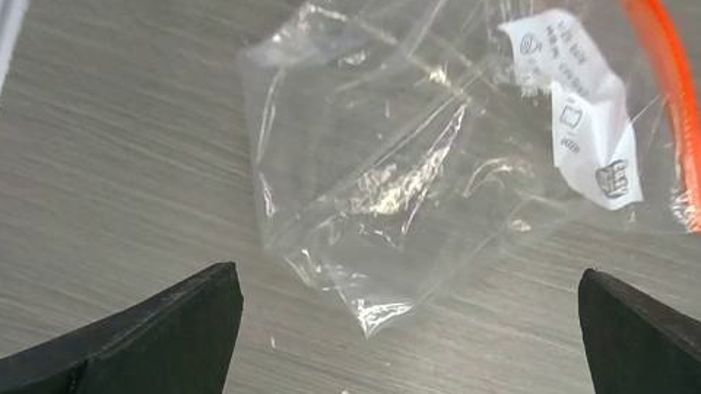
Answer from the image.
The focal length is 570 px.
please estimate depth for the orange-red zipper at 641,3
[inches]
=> 11.7
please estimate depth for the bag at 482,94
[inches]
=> 14.2
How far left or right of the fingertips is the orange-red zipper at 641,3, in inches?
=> right 4.7
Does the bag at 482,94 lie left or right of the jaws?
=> right
